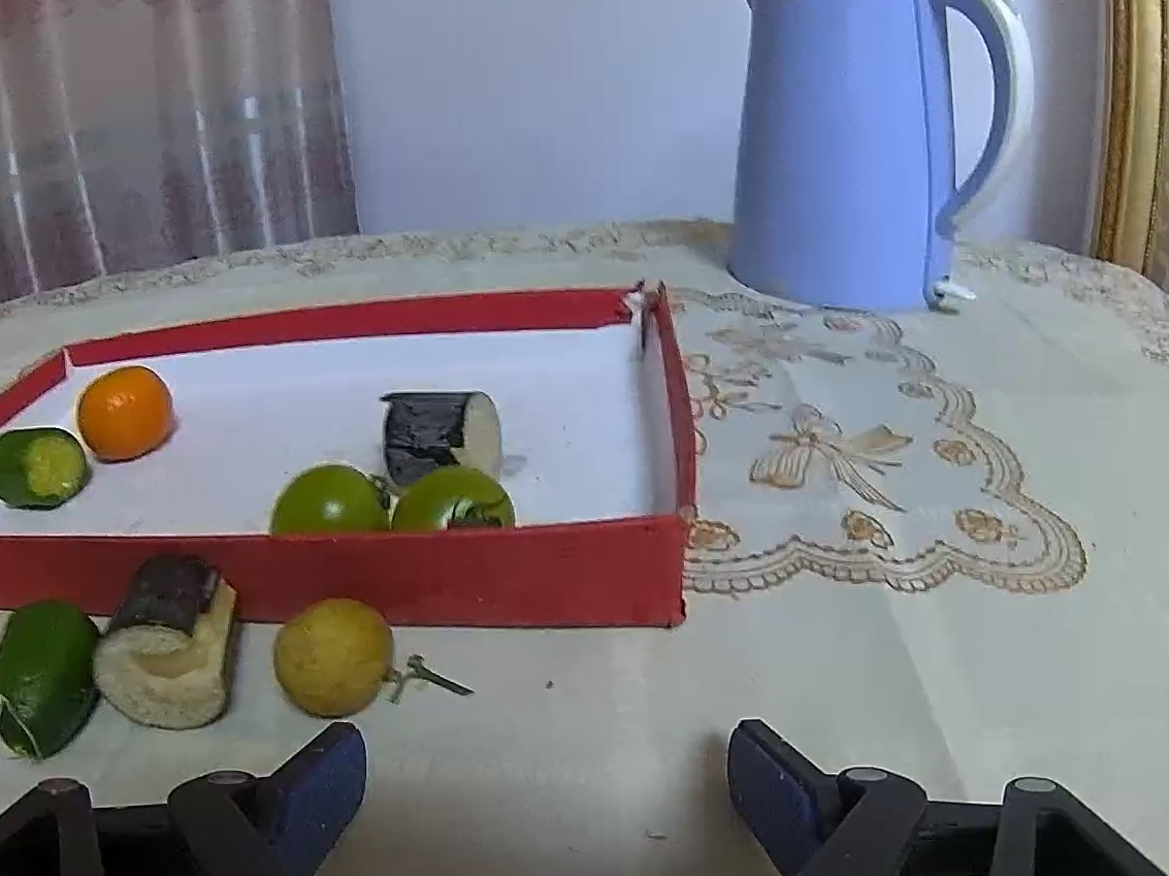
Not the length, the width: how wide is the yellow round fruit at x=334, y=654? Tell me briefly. In reality, the yellow round fruit at x=334, y=654 is 3.0 centimeters wide.
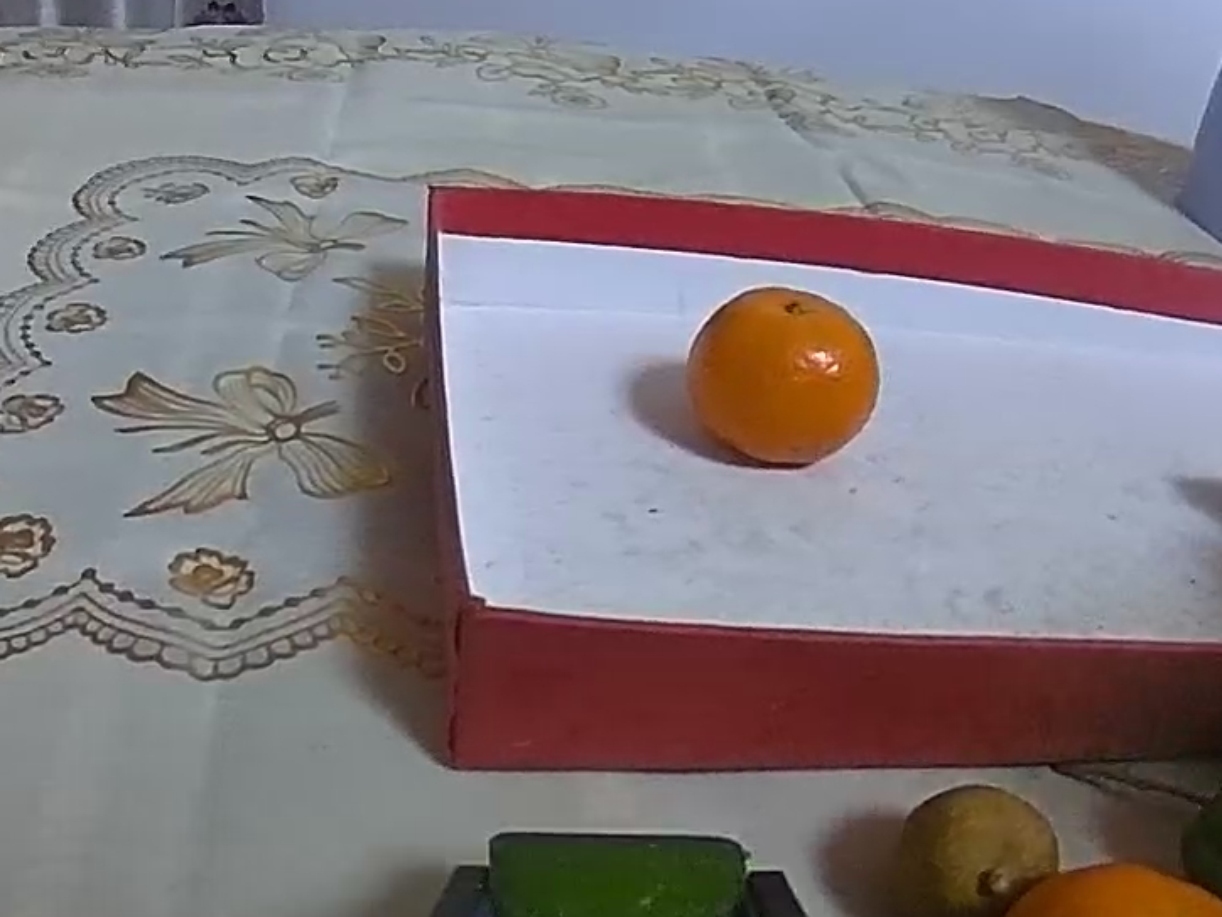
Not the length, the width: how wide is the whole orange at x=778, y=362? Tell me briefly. In reality, the whole orange at x=778, y=362 is 4.5 centimeters wide.
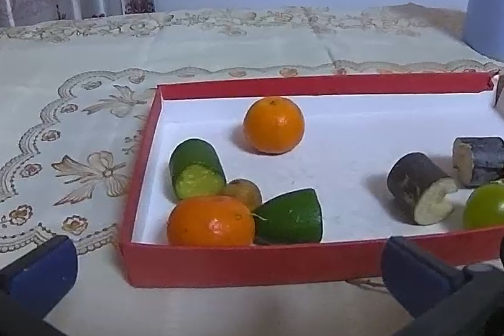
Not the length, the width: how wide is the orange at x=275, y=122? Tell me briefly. In reality, the orange at x=275, y=122 is 4.3 centimeters wide.
